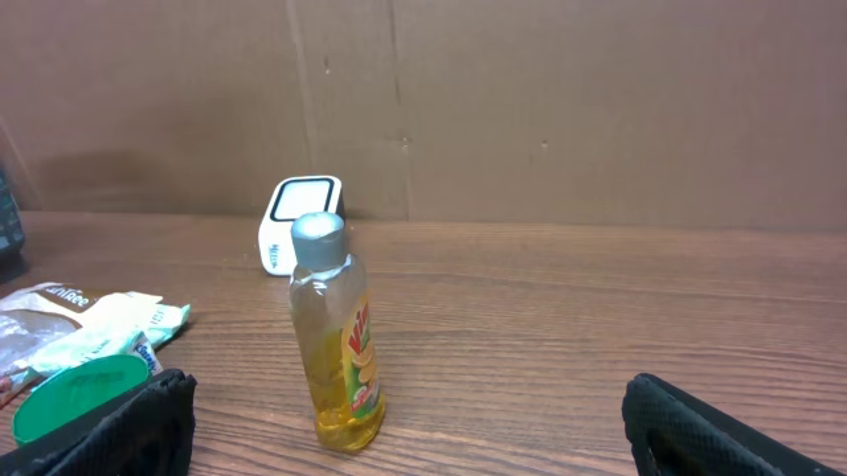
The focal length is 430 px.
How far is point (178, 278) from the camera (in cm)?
53.6
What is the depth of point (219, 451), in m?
0.30
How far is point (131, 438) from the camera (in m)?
0.07
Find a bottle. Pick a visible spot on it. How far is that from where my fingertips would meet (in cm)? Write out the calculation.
Where the fingertips would meet: at (418, 393), depth ≈ 9.5 cm
Bottle: at (336, 336), depth ≈ 25.5 cm
Forward = object depth - fingertip depth = 25.5 - 9.5 = 16.0 cm
Right of the fingertips ≈ -4.9 cm
Down from the fingertips ≈ 2.5 cm
Total distance = sqrt(forward^2 + right^2 + down^2) = sqrt(16.0^2 + (-4.9)^2 + 2.5^2) = 16.9 cm
